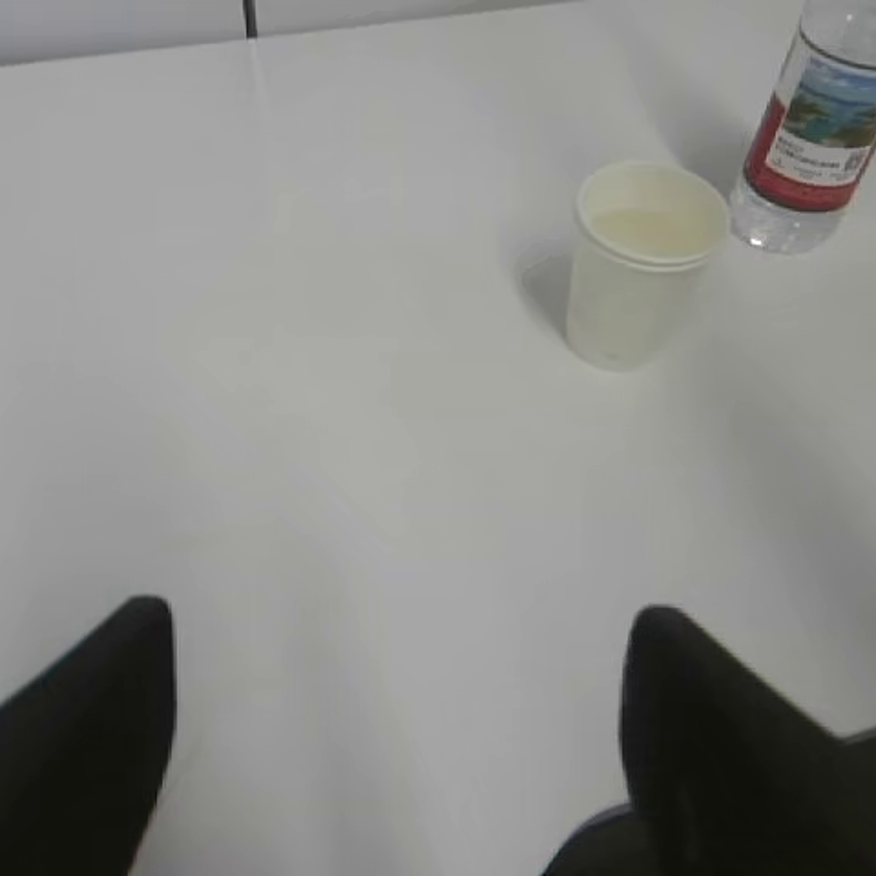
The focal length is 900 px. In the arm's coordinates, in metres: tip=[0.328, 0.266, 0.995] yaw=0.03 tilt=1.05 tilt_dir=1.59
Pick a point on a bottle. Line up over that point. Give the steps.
Bottle: at (827, 114)
Spot straight below the gripper: below the picture
Offset right in the picture ≈ 0.216 m
Offset up in the picture ≈ 0.352 m
Picture right, in the arm's axes = (cos(yaw), sin(yaw)) = (cos(0.03), sin(0.03)) = (1.000, 0.030)
Picture up, in the arm's axes = (-sin(yaw), cos(yaw)) = (-0.030, 1.000)
Move = offset right × picture right + offset up × picture up = 0.216 × (1.000, 0.030) + 0.352 × (-0.030, 1.000) = (0.205, 0.358) m
Goal = tip + move = (0.328, 0.266) + (0.205, 0.358) = (0.533, 0.624) m
Distance to move = √(0.205² + 0.358²) = 0.413 m
Lined up before moving (within 0.02 m)? 0.413 ≥ 0.02, so no
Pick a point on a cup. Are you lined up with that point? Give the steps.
Cup: at (643, 260)
Spot straight below the gripper: below the picture
Offset right in the picture ≈ 0.111 m
Offset up in the picture ≈ 0.252 m
Picture right, in the arm's axes = (cos(yaw), sin(yaw)) = (cos(0.03), sin(0.03)) = (1.000, 0.030)
Picture up, in the arm's axes = (-sin(yaw), cos(yaw)) = (-0.030, 1.000)
Move = offset right × picture right + offset up × picture up = 0.111 × (1.000, 0.030) + 0.252 × (-0.030, 1.000) = (0.103, 0.255) m
Goal = tip + move = (0.328, 0.266) + (0.103, 0.255) = (0.431, 0.521) m
Distance to move = √(0.103² + 0.255²) = 0.275 m
Lined up (within 0.02 m)? 0.275 ≥ 0.02, so no
